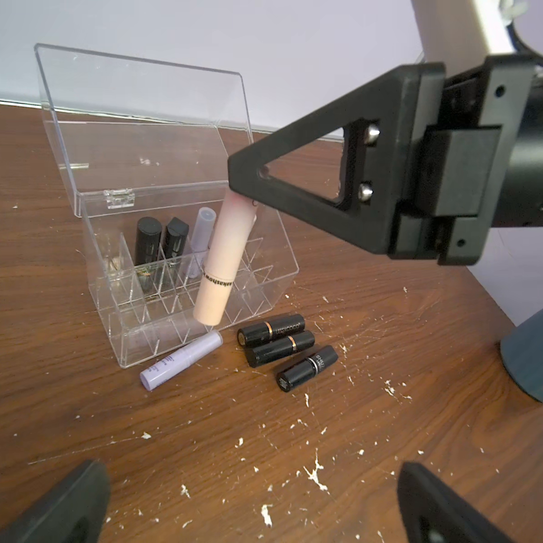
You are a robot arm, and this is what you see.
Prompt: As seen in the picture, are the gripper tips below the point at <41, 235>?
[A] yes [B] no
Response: A

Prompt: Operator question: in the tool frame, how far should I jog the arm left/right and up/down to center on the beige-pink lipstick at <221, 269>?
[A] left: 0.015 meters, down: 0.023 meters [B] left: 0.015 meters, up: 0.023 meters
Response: B

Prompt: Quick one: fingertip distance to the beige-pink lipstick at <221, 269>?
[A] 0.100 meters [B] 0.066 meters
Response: A

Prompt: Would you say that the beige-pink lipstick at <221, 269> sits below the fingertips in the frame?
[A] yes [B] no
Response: B

